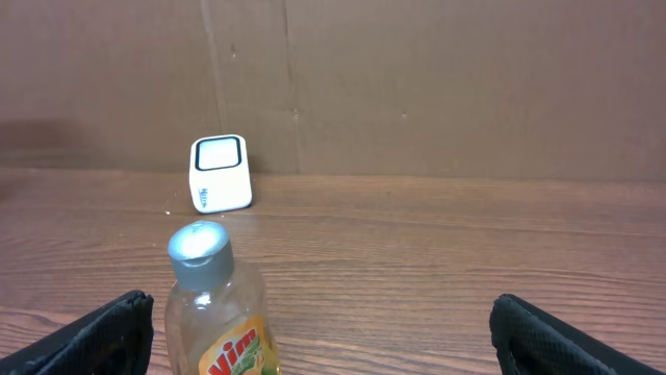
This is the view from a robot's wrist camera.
> Estimate depth: the spot at (215, 117). Tell me briefly.
Depth: 63.8 centimetres.
> Estimate depth: the spot at (113, 236). Tell me briefly.
Depth: 47.7 centimetres.
> Estimate depth: the spot at (338, 247). Tell me briefly.
Depth: 43.2 centimetres.
> Estimate depth: the spot at (391, 158). Tell me briefly.
Depth: 61.3 centimetres.
